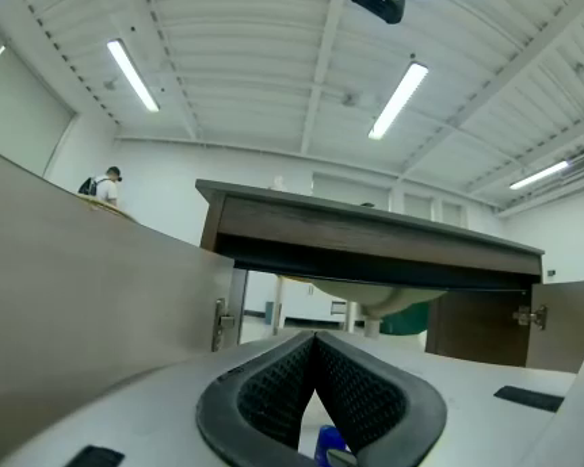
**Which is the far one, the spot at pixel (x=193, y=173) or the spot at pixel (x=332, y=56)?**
The spot at pixel (x=193, y=173)

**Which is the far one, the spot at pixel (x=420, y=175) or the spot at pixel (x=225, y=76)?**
The spot at pixel (x=420, y=175)

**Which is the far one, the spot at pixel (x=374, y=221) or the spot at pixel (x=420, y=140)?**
The spot at pixel (x=420, y=140)

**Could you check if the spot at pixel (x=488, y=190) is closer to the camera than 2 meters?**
No

